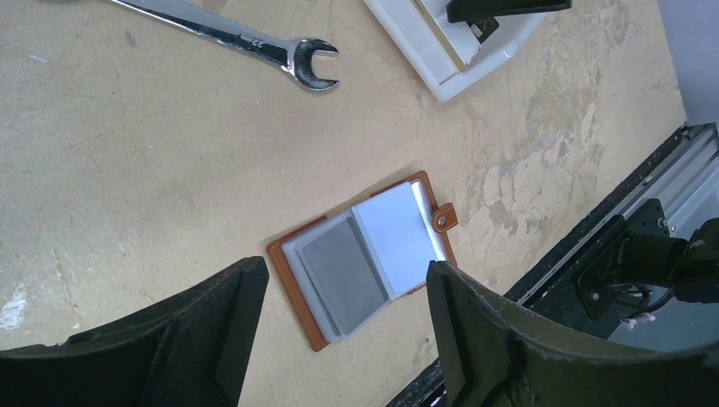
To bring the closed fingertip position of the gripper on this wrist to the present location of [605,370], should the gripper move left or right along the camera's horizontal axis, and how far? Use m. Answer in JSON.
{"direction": "right", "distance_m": 0.037}

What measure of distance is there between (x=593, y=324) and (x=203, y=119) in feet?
1.671

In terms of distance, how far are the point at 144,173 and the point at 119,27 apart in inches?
3.89

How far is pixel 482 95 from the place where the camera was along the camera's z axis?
0.381 meters

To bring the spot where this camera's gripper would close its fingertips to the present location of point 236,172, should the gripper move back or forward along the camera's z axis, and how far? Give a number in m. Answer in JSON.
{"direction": "forward", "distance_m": 0.131}

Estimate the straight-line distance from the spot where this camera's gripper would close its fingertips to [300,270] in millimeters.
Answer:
147

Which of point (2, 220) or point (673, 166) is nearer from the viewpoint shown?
point (2, 220)

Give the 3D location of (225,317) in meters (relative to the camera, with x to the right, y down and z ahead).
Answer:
(-0.040, 0.032, 0.104)

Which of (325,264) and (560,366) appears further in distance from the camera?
(325,264)

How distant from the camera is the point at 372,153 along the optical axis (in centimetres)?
32.9

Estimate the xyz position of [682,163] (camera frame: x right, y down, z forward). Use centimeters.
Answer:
(48.7, -6.7, 55.4)

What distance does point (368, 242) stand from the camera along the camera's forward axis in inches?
12.63

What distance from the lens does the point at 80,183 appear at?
238 millimetres

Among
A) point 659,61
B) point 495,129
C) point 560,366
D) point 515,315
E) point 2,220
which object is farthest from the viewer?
point 659,61

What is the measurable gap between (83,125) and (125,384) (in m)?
0.244

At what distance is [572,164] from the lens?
1.473ft

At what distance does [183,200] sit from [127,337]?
217mm

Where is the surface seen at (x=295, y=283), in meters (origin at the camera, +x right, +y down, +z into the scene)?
(-0.057, 0.063, 0.297)

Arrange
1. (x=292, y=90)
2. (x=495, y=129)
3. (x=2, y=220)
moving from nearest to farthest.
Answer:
(x=2, y=220)
(x=292, y=90)
(x=495, y=129)

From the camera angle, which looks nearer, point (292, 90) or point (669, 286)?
point (292, 90)

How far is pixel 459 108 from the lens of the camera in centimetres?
36.9

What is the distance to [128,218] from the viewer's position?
0.250m

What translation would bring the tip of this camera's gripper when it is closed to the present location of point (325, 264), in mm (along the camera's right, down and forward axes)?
(-24, 22, 146)

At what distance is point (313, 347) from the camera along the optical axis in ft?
1.016

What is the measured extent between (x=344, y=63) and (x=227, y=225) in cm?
16.8

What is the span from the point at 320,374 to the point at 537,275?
0.905 ft

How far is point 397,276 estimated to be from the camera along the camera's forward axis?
335 mm
